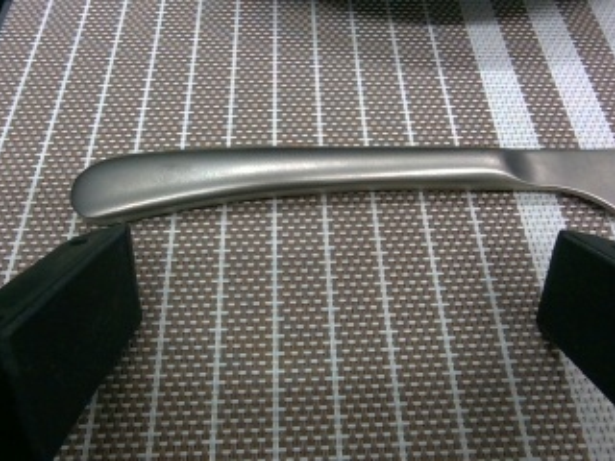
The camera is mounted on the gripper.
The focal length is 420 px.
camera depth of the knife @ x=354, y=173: 0.11 m
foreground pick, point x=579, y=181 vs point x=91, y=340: Point x=91, y=340
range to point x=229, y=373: 0.09 m
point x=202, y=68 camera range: 0.13 m
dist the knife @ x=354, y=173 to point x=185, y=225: 0.04 m
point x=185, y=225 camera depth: 0.10 m
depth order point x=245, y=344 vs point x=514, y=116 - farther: Point x=514, y=116
